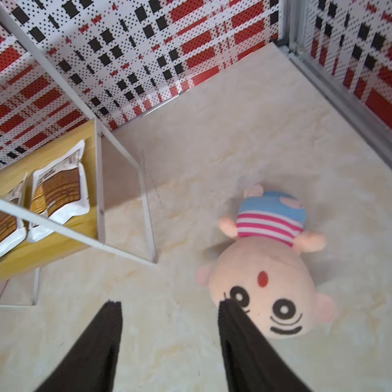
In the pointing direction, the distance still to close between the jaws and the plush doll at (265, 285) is 4.2 in.
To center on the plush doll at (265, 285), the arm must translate right.
